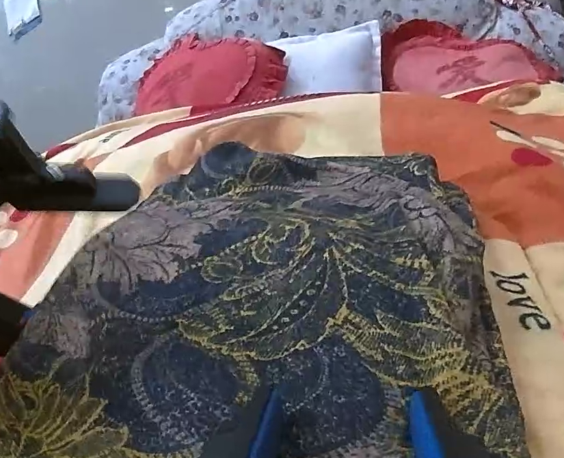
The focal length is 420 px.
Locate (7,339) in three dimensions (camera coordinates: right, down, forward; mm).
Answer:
(-156, 53, 193)

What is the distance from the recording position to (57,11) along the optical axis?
4.237ft

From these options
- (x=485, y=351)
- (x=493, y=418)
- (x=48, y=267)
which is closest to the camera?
(x=493, y=418)

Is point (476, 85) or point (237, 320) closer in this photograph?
point (237, 320)

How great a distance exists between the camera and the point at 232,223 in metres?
0.209

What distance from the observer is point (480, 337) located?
0.132m

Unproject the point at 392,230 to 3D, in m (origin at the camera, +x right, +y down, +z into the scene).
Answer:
(0.049, 0.000, 0.185)

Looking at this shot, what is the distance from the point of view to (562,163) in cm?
28.7

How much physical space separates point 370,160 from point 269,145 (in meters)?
0.105

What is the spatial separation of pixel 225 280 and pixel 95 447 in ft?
0.279

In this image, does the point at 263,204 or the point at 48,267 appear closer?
the point at 263,204

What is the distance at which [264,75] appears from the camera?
32.10 inches

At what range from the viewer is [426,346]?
126mm

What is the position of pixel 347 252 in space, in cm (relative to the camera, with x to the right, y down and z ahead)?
(2.7, 1.0, 17.1)

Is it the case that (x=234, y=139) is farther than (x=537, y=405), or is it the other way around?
(x=234, y=139)

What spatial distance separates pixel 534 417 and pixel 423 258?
0.078 meters

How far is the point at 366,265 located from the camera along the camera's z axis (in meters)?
0.163

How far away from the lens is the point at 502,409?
0.103 metres

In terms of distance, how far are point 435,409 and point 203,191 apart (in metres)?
0.210

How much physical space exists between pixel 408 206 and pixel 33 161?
0.174 meters

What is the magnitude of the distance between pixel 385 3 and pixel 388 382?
103.8 centimetres

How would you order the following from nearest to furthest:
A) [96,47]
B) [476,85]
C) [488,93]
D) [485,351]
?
[485,351] → [488,93] → [476,85] → [96,47]

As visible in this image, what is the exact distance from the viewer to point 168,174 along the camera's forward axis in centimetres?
38.5
